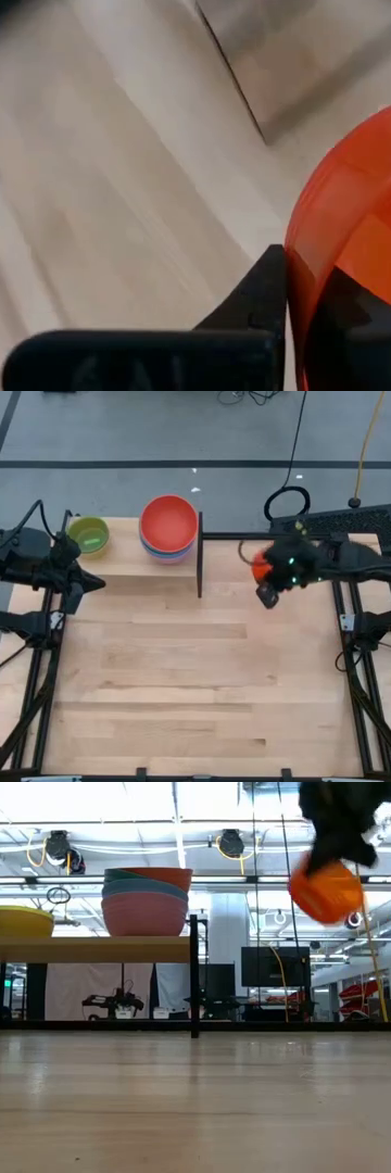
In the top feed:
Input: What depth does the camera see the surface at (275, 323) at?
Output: 0.059 metres
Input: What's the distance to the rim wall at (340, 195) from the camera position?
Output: 0.087 metres
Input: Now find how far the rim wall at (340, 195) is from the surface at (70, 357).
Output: 0.072 metres
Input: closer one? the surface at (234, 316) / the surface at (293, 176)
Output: the surface at (234, 316)
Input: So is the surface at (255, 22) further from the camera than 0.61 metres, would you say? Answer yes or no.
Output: no
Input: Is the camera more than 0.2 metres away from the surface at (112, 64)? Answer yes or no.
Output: yes
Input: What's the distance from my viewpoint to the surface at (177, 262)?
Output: 0.339 metres
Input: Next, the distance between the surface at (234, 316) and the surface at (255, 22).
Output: 0.384 metres
